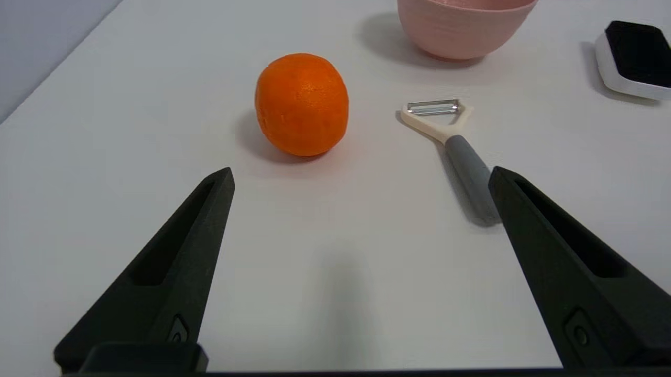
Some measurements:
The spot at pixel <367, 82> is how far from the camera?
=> roughly 0.363 m
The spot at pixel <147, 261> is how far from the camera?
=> roughly 0.080 m
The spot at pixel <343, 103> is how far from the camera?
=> roughly 0.254 m
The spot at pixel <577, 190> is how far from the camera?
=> roughly 0.272 m
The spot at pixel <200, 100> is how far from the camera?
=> roughly 0.336 m
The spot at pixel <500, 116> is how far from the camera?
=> roughly 0.330 m
